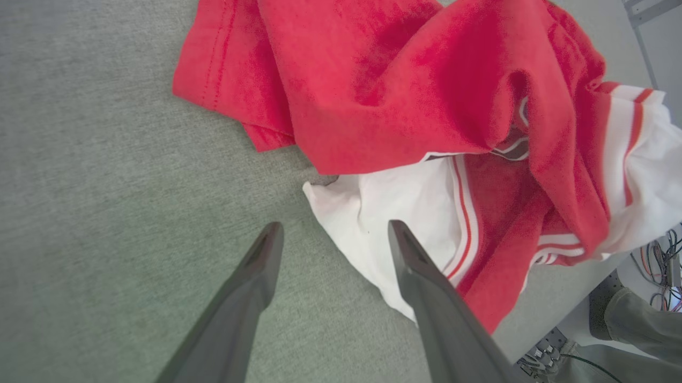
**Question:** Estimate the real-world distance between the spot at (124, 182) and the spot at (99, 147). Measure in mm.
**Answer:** Approximately 21 mm.

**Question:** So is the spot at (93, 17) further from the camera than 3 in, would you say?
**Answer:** yes

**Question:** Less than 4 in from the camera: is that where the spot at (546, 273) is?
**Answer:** no

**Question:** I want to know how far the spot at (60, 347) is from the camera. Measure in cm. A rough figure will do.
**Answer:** 11 cm, roughly.

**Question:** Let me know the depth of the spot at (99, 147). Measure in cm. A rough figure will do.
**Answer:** Somewhere near 12 cm.

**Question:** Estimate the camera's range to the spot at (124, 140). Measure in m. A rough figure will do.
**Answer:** Its depth is about 0.13 m.

